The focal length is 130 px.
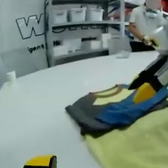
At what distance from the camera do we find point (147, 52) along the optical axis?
1421 millimetres

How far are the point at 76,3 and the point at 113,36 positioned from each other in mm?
1168

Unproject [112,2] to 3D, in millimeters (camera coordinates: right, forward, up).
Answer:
(492, 2540, 1930)

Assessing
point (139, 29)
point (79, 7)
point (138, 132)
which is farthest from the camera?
point (79, 7)

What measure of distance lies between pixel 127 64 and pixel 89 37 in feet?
7.446

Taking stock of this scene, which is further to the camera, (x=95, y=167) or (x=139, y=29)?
(x=139, y=29)

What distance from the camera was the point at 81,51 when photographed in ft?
7.665

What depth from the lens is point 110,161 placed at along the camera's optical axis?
20.3cm

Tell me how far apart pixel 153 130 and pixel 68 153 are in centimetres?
19.9

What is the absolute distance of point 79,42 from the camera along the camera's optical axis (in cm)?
253.0

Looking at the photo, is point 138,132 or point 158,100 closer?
point 138,132

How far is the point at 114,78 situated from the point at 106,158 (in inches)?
18.27

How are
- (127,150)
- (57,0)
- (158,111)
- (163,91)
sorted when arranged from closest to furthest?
(127,150)
(158,111)
(163,91)
(57,0)

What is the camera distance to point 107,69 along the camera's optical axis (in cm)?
77.7

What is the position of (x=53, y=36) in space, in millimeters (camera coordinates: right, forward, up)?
(-698, 2579, 990)

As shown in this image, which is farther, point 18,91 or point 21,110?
point 18,91

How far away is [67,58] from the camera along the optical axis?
2.695 meters

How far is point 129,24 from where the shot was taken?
1586mm

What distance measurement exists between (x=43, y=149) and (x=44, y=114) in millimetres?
153

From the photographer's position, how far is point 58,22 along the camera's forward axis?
6.626 feet

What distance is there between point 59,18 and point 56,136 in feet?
7.073

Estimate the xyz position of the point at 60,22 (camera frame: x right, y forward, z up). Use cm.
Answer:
(-47.7, 204.0, 105.4)

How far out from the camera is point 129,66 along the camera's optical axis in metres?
0.821
